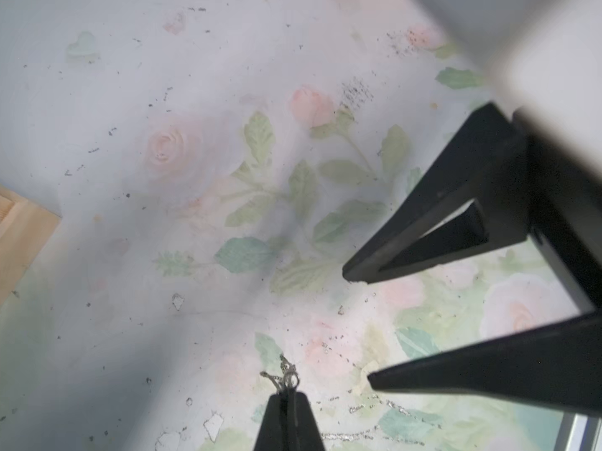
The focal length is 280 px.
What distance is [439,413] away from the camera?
21.4 centimetres

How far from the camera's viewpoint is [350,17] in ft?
1.08

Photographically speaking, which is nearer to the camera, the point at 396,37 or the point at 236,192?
the point at 236,192

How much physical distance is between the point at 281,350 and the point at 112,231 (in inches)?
6.90

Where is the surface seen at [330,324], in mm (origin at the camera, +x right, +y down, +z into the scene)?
(24, 76, 228)

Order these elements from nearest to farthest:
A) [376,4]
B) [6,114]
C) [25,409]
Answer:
[25,409]
[6,114]
[376,4]

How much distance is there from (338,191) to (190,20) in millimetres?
249

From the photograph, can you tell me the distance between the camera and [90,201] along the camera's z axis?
245mm

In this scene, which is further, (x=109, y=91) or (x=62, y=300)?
(x=109, y=91)

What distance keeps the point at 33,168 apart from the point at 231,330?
0.24 meters

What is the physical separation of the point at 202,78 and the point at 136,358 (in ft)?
0.84

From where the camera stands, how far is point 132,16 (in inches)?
12.31

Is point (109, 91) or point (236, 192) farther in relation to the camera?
point (109, 91)

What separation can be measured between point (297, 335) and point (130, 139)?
233 millimetres

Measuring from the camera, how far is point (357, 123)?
0.29m

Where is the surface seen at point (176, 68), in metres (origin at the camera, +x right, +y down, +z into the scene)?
(-0.132, -0.153, 0.295)

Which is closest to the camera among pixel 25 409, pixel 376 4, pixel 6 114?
pixel 25 409

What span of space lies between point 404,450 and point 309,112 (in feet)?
0.93

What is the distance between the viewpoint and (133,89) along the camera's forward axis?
28.4 cm

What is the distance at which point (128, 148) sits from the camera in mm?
263

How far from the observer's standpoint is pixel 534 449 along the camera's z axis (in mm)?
213

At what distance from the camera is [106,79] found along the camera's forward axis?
28.6 cm

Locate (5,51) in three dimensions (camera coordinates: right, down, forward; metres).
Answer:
(-0.314, -0.173, 0.289)
